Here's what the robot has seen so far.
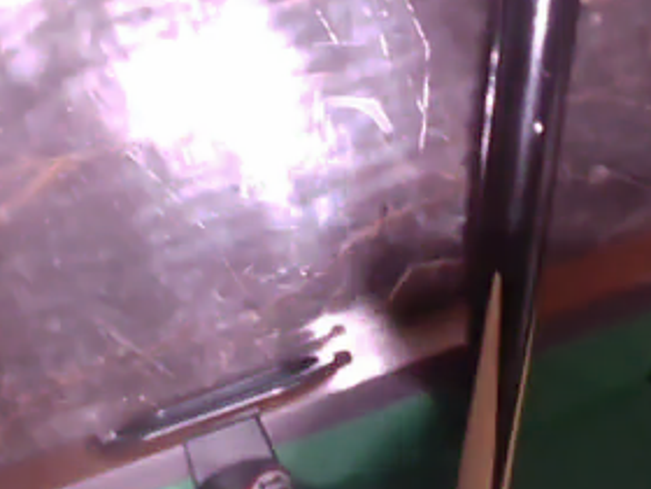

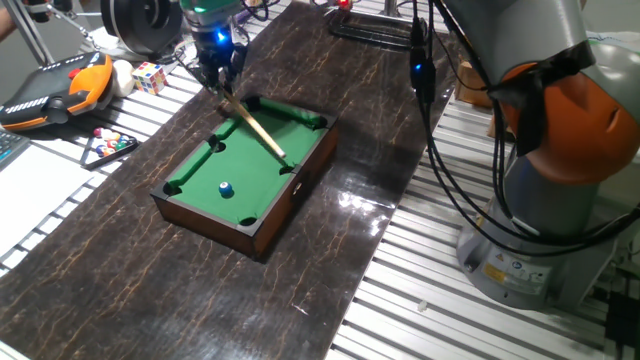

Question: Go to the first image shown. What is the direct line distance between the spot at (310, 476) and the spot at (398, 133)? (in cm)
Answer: 11.2

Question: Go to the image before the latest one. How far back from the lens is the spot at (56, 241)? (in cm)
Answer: 32.9

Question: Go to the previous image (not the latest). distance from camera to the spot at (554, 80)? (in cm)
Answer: 31.3

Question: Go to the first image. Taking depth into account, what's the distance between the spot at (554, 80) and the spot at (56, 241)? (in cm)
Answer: 15.9

